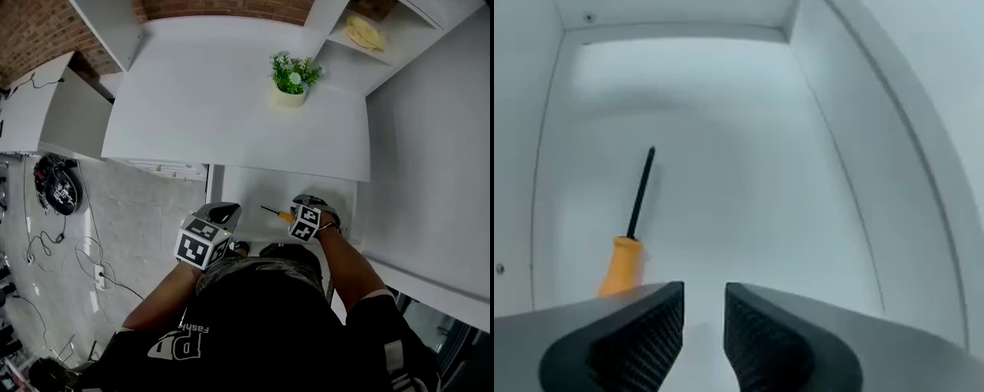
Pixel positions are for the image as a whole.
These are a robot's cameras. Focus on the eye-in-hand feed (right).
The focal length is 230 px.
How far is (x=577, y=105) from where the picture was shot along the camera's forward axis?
6.83 inches

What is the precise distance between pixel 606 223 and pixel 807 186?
17.4 centimetres

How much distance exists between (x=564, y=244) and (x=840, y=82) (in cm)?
28.2

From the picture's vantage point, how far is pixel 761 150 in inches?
8.36

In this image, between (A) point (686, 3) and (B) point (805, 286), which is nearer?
(B) point (805, 286)

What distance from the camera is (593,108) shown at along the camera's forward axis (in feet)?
0.582

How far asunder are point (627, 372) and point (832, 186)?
214 millimetres

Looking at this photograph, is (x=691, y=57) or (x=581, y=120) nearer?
(x=581, y=120)

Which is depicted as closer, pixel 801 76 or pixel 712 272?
pixel 712 272

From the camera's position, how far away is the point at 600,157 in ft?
0.553

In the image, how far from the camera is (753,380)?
0.086 metres

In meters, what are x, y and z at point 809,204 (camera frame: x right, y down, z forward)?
(0.064, 0.008, 0.210)

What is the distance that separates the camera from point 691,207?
0.590ft

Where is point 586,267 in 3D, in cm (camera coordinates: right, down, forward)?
(-10.9, 5.5, 14.5)

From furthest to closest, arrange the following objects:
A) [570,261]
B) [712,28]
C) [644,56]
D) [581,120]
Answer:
[712,28]
[644,56]
[581,120]
[570,261]

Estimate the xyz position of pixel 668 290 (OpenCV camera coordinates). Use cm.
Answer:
(-3.1, 4.3, 9.8)

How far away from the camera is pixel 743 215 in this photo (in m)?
0.190

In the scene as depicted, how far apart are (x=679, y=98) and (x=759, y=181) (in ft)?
0.357

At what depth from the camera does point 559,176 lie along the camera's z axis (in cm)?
15.5

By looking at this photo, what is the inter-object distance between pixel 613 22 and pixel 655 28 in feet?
0.164

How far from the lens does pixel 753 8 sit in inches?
9.33

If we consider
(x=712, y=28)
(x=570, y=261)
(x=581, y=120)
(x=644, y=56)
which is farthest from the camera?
(x=712, y=28)

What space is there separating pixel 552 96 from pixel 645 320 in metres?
0.222
